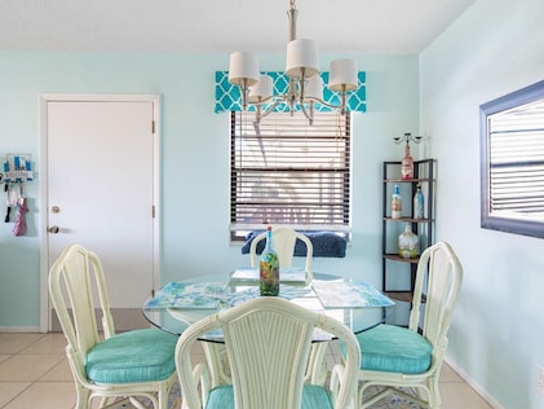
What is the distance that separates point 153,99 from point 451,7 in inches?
90.7

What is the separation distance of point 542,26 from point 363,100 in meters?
1.50

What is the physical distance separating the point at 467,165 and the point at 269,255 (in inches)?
60.8

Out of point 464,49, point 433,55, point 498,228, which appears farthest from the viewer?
point 433,55

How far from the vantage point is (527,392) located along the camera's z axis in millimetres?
1853

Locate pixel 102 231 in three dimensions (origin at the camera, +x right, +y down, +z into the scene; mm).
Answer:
(-1435, 224, 3212)

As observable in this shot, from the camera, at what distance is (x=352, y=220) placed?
324 centimetres

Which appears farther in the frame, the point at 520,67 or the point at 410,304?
the point at 410,304

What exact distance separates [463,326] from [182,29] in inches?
110

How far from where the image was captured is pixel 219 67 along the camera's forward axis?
3.18m

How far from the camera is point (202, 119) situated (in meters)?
3.20

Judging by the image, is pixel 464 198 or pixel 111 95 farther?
pixel 111 95

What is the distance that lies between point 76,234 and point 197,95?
1.56 meters

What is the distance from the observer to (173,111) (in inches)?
126

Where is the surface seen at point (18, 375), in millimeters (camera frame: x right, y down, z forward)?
(-1663, 1124, 2493)

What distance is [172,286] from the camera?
1.96 m

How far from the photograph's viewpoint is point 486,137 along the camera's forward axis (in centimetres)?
216

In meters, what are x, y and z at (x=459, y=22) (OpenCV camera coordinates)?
(1.24, -1.21, 2.51)

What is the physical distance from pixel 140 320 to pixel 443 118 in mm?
2907

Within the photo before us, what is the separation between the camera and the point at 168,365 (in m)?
1.64

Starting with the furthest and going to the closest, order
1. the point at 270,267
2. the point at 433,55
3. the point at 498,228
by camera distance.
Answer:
the point at 433,55
the point at 498,228
the point at 270,267

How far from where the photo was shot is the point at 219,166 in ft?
10.5

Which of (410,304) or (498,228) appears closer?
(498,228)
